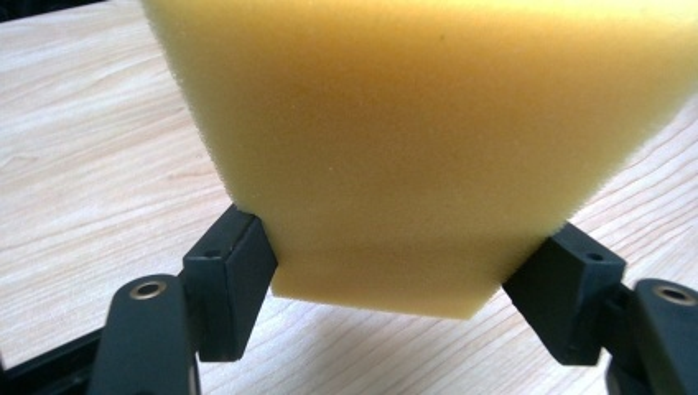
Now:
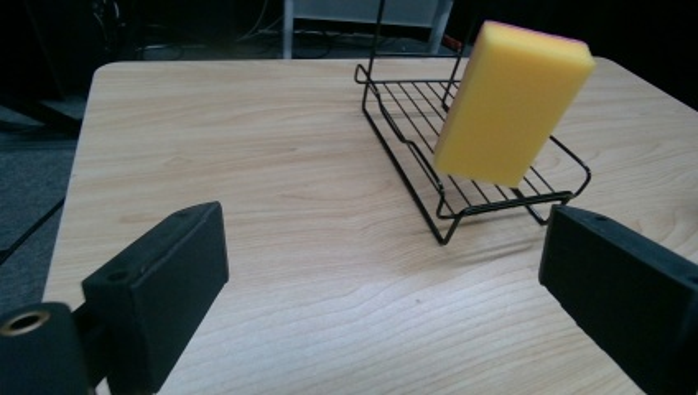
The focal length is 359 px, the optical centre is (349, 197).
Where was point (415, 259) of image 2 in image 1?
hidden
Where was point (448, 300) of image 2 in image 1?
hidden
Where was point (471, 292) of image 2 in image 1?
hidden
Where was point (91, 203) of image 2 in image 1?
out of view
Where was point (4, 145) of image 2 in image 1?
out of view
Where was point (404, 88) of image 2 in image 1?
out of view
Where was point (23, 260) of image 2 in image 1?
out of view
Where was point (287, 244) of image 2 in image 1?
[180, 245]
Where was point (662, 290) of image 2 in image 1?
on the gripper
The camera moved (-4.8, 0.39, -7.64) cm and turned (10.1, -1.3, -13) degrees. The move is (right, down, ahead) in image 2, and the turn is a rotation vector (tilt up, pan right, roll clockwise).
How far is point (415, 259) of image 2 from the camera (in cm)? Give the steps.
In image 1: hidden, so can't triangulate
Estimated depth ≈ 27.3 cm
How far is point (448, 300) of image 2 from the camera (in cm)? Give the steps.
In image 1: hidden, so can't triangulate
Estimated depth ≈ 25.3 cm
